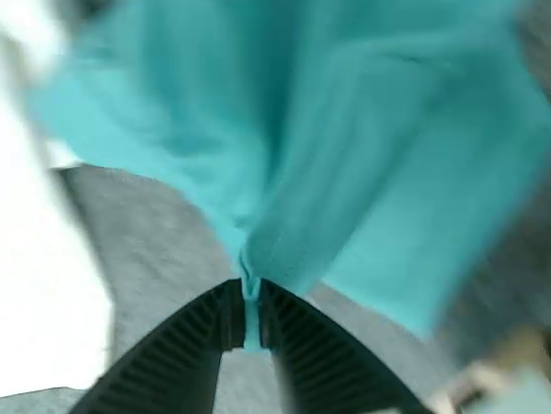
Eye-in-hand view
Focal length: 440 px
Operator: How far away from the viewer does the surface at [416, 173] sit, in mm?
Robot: approximately 183 mm
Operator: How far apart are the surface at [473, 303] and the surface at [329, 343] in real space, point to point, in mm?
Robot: approximately 135 mm
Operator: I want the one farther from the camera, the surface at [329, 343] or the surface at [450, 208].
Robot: the surface at [450, 208]
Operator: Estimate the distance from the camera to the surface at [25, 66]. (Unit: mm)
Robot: approximately 178 mm
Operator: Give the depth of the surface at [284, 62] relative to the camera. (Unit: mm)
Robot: approximately 166 mm
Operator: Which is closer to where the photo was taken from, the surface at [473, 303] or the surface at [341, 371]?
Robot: the surface at [341, 371]
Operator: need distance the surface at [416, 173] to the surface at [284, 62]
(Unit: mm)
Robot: approximately 70 mm
